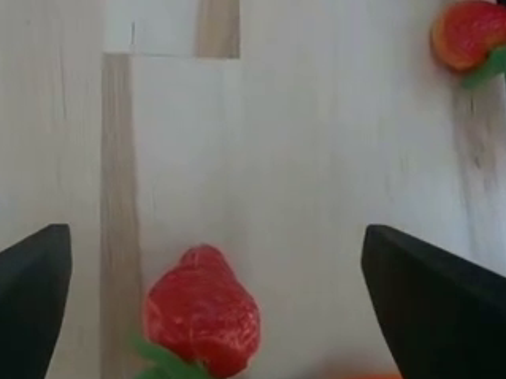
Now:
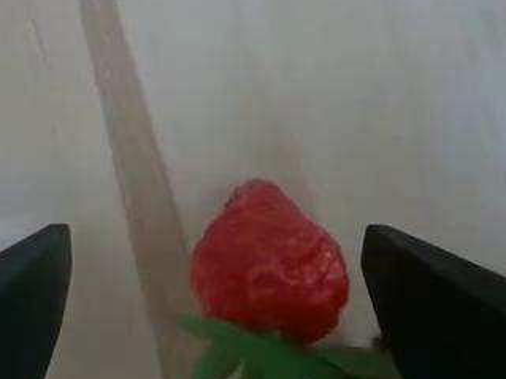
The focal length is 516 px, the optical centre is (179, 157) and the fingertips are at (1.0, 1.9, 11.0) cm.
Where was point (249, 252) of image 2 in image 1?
[193, 301]
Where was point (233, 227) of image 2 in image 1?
[184, 279]
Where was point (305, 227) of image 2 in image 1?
[237, 291]
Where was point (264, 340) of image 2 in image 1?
[190, 368]
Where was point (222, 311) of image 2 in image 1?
[164, 340]
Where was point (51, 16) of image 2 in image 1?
[78, 80]
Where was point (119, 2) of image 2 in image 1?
[134, 82]
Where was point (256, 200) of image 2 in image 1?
[205, 262]
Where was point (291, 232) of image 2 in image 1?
[226, 292]
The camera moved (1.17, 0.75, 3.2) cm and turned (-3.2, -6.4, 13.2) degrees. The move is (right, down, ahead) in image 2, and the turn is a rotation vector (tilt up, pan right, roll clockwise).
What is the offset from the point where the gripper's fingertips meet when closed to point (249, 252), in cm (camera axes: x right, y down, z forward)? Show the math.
In image 1: (193, 301)
Lens distortion: small
With the camera's turn undone = (193, 301) rotated by (3.2, 6.4, -13.2) degrees = (279, 259)
Disparity in x = 279 - 249 = 30 px
Pixels from centre = 279 - 179 = 100 px
Depth = (focal length * move right - pixels from centre * move ahead) / disparity = (516 * 1.17 - 100 * 3.2) / 30 = (603.72 - 320) / 30 = 283.72 / 30 = 9.5 cm
Right of the camera = (x - centre x) * depth / focal length = (249 - 179) * 9.5 / 516 = 1.3 cm
Down from the camera = (y - centre y) * depth / focal length = (252 - 157) * 9.5 / 516 = 1.7 cm
Offset = (right, down, depth) - fingertips = (1.3, 1.7, 9.5) - (1.0, 1.9, 11.0) = (0.3, -0.2, -1.5) cm
Is that point where the fingertips would close? yes
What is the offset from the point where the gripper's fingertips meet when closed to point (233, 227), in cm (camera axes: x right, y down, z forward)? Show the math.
In image 1: (184, 279)
Lens distortion: small
With the camera's turn undone = (184, 279) rotated by (3.2, 6.4, -13.2) degrees = (266, 239)
Disparity in x = 266 - 233 = 33 px
Pixels from centre = 266 - 179 = 87 px
Depth = (focal length * move right - pixels from centre * move ahead) / disparity = (516 * 1.17 - 87 * 3.2) / 33 = (603.72 - 278.4) / 33 = 325.32 / 33 = 9.9 cm
Right of the camera = (x - centre x) * depth / focal length = (233 - 179) * 9.9 / 516 = 1.0 cm
Down from the camera = (y - centre y) * depth / focal length = (227 - 157) * 9.9 / 516 = 1.3 cm
Offset = (right, down, depth) - fingertips = (1.0, 1.3, 9.9) - (1.0, 1.9, 11.0) = (0.0, -0.6, -1.1) cm
Is that point where the fingertips would close? yes
